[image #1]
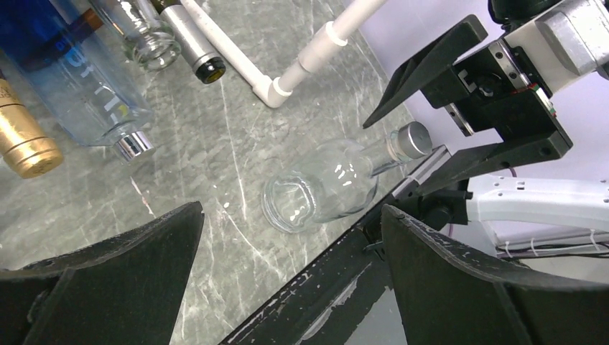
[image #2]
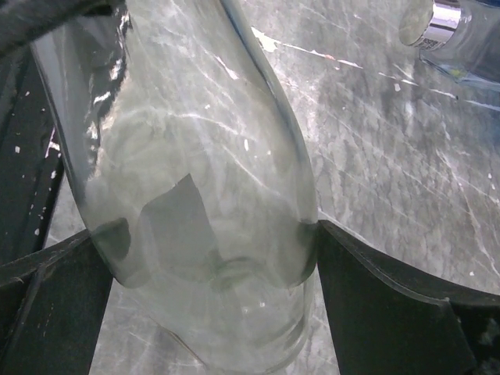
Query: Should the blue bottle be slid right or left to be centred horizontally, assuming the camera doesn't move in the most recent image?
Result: left
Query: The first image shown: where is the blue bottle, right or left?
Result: left
